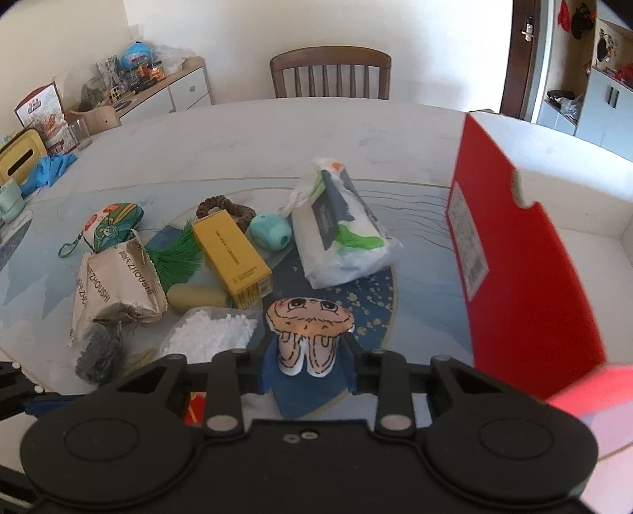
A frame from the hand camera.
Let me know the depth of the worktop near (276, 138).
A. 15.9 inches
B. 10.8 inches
A
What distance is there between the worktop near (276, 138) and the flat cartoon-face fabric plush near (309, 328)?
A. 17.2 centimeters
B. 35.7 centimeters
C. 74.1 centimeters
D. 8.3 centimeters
B
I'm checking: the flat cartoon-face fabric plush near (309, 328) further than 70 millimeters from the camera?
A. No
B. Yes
B
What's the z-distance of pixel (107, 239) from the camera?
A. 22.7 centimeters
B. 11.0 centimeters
A
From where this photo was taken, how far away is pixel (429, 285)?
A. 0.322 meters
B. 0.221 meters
B
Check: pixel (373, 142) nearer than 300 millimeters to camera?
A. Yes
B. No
B
